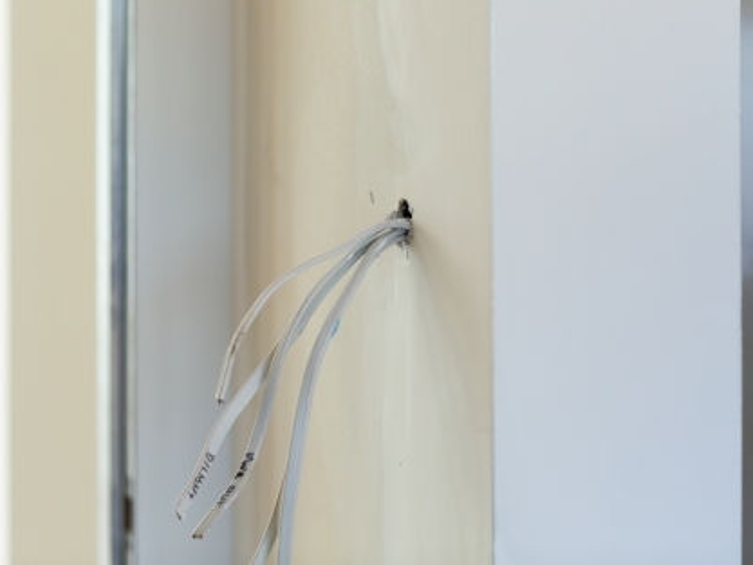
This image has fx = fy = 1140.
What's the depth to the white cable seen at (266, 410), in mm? 713 millimetres or so.
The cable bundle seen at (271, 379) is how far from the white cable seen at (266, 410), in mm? Estimated: 20 millimetres.
